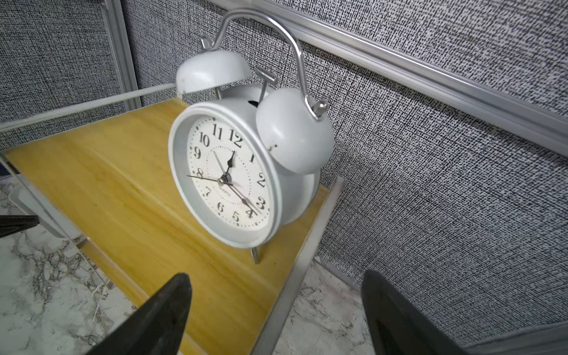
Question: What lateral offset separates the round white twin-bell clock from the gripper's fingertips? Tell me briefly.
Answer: Probably 1.5 centimetres to the left.

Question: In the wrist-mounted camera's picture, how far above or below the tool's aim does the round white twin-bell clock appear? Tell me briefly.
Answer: 5.3 centimetres up in the wrist view.

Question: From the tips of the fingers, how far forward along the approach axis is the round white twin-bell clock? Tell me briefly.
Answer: About 4.2 centimetres along the axis.

